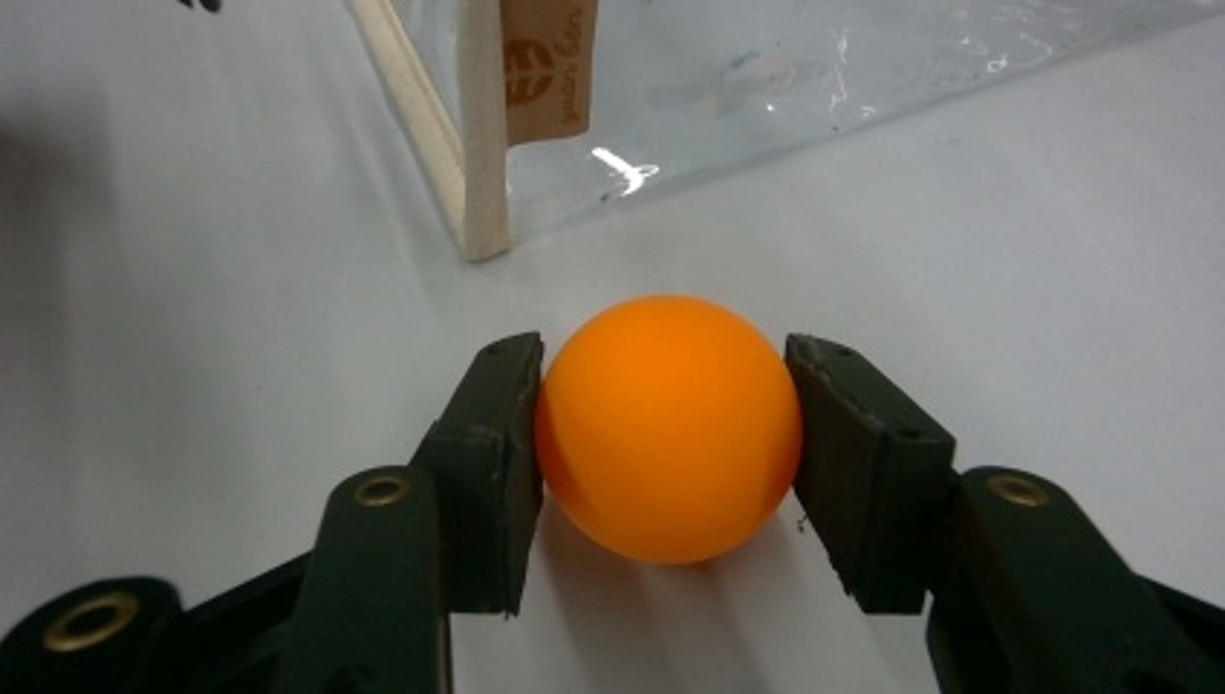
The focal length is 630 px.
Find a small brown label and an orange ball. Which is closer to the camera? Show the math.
Small brown label: pixel (538, 79), depth ≈ 11.0 cm
Orange ball: pixel (668, 435), depth ≈ 6.9 cm
Depths: 6.9 < 11.0
Closer: orange ball
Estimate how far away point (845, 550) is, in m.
0.072
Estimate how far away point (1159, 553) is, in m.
0.112
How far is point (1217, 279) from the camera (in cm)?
14.1
